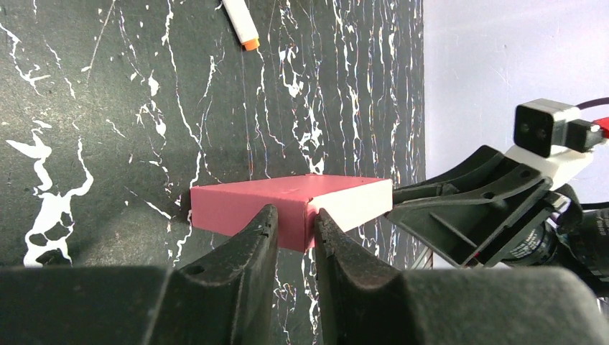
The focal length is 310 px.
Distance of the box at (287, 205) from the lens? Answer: 5.6 inches
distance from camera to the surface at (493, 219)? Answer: 9.9 inches
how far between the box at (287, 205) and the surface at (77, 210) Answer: 3.6 inches
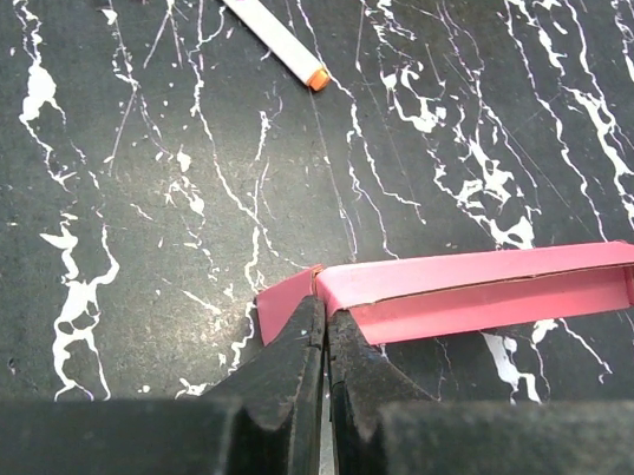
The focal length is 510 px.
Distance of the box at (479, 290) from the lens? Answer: 6.2 inches
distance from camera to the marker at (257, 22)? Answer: 10.4 inches
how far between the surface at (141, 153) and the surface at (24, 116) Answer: 2.0 inches
